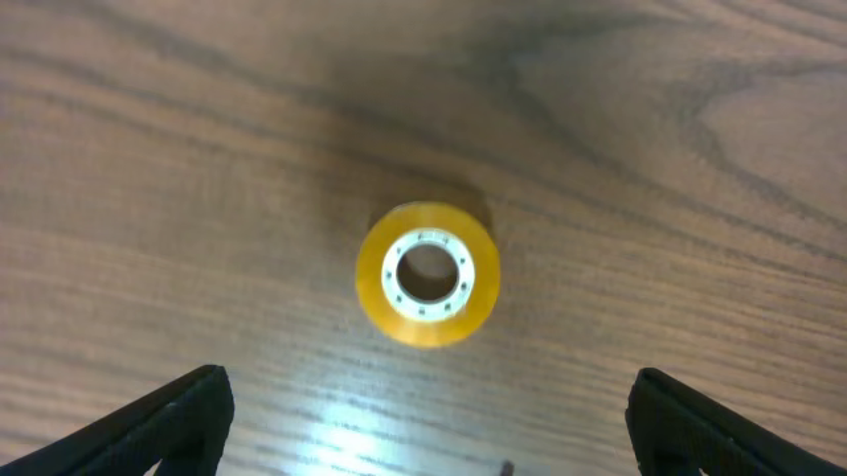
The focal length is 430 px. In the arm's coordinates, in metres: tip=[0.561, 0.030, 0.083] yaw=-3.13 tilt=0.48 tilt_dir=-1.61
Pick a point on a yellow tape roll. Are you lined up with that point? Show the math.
Yellow tape roll: pixel (428, 323)
Going straight down, the gripper lands at: (418, 329)
Gap right in the image ≈ 0.003 m
Gap up in the image ≈ 0.003 m
Image right, in the arm's axes = (cos(yaw), sin(yaw)) = (cos(-3.13), sin(-3.13)) = (-1.000, -0.012)
Image up, in the arm's axes = (-sin(yaw), cos(yaw)) = (0.012, -1.000)
Move = gap right × image right + gap up × image up = 0.003 × (-1.000, -0.012) + 0.003 × (0.012, -1.000) = (-0.003, -0.003) m
New position = tip + move = (0.561, 0.030) + (-0.003, -0.003) = (0.558, 0.027) m
Distance to move = √((-0.003)² + (-0.003)²) = 0.004 m
Lined up (within 0.02 m)? 0.004 < 0.02, so yes
